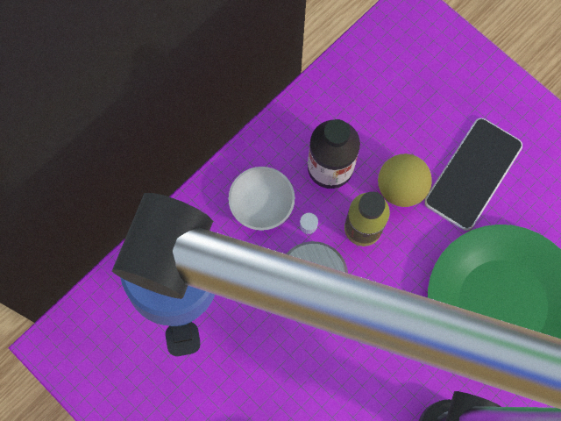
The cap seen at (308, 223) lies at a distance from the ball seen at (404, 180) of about 0.13 metres.
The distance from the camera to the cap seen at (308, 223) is 1.10 metres.
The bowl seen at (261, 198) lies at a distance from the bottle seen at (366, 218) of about 0.16 metres.
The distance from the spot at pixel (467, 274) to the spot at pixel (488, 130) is 0.19 metres.
